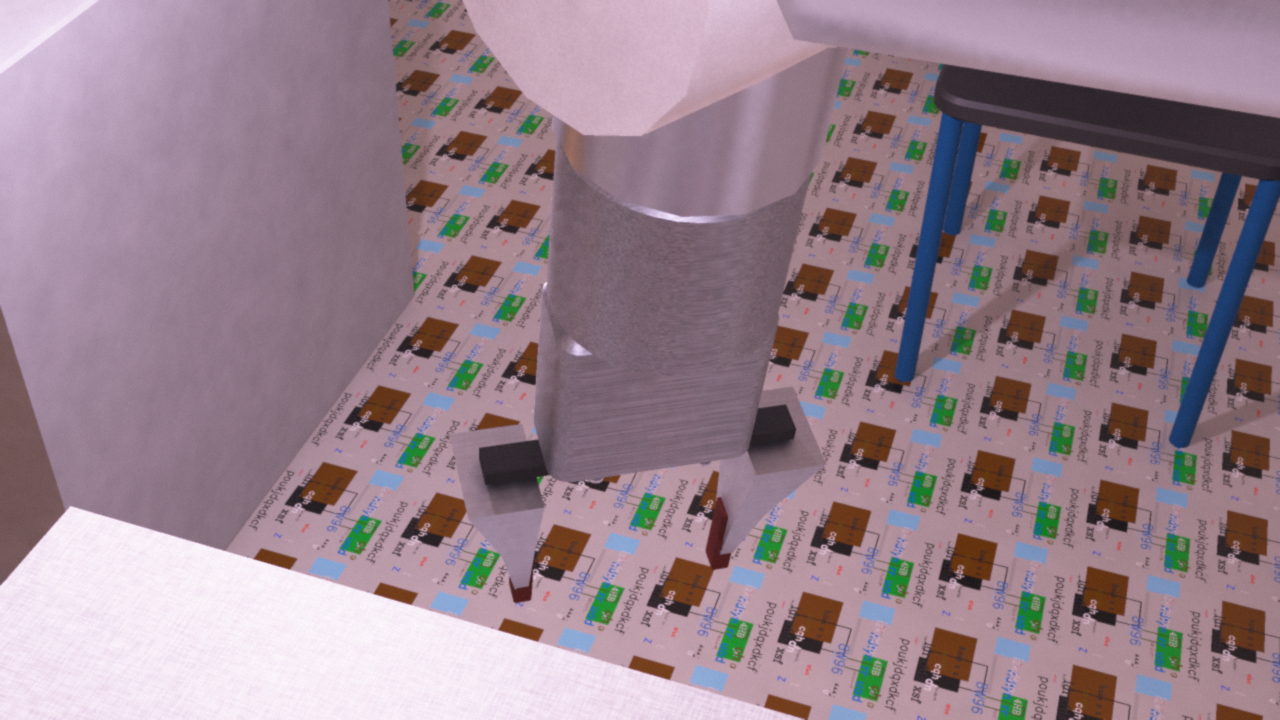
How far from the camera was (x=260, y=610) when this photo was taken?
95.9 cm

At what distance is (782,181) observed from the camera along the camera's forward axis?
35.2 centimetres

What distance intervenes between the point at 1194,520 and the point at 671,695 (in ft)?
4.055

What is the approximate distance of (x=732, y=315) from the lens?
382 mm

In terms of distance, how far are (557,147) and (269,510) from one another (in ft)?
5.316

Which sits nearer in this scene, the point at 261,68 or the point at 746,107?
the point at 746,107

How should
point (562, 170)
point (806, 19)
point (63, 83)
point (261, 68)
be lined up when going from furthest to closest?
1. point (261, 68)
2. point (63, 83)
3. point (562, 170)
4. point (806, 19)

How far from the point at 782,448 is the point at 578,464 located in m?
0.071

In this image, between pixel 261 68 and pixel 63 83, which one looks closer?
pixel 63 83

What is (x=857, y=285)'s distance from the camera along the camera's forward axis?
2.299 meters

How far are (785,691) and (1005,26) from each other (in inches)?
60.39

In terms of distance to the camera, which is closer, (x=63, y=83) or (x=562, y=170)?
(x=562, y=170)

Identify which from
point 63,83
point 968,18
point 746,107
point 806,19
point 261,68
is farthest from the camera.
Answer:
point 261,68

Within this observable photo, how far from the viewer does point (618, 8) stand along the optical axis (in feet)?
0.956

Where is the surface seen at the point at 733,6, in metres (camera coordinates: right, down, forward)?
(0.017, -0.065, 0.276)

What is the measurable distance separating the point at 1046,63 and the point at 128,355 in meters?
1.427

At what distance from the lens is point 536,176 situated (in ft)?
8.208

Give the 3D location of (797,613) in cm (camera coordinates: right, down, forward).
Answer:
(18.9, 30.4, 180.4)

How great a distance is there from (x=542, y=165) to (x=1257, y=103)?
232.9 centimetres

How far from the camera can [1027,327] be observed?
2.232m

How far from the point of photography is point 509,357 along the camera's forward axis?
2.148m

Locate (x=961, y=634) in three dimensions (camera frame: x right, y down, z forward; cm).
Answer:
(38.1, 32.6, 178.6)

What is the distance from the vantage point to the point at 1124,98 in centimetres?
184.3
